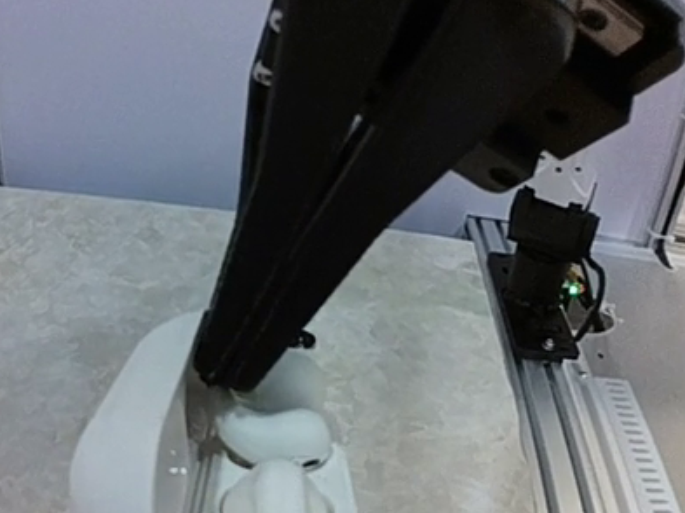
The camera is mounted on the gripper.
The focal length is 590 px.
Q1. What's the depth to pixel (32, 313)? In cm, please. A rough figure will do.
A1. 52 centimeters.

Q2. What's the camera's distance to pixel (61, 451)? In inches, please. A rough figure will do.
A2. 15 inches.

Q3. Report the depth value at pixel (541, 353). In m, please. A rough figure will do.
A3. 0.54 meters.

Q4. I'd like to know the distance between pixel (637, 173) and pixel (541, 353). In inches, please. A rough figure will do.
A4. 15 inches.

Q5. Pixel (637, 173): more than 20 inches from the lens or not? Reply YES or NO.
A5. YES.

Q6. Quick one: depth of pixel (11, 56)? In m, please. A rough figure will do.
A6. 0.75 meters.

